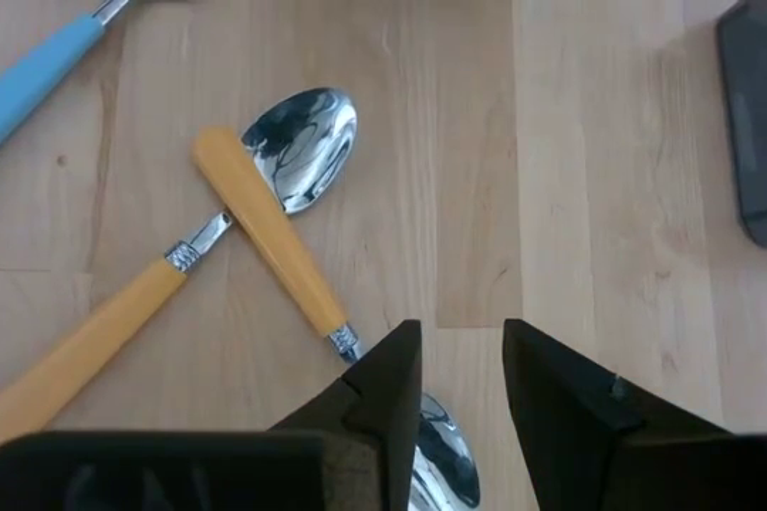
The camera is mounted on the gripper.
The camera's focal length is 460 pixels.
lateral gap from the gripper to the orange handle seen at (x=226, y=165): Left 8.8 centimeters.
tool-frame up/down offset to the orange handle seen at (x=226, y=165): Up 2.6 centimeters.
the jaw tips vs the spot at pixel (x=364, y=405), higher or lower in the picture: Higher.
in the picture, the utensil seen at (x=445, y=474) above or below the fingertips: Below.
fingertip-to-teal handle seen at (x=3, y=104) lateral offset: Left 15.9 centimeters.
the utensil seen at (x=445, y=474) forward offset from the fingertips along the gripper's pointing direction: 4.6 centimeters.
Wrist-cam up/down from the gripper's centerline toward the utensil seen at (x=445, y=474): Down.
